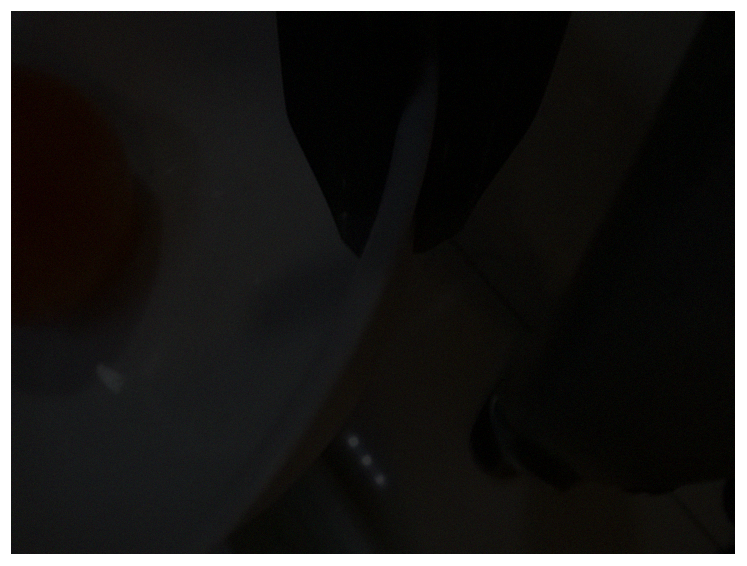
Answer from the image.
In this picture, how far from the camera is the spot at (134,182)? 15.6 centimetres
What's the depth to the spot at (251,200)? 14.6 centimetres
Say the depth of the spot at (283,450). 7.1 centimetres
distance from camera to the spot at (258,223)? 14.3 centimetres
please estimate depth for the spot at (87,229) 13.2 centimetres
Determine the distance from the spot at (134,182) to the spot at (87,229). 2.8 centimetres
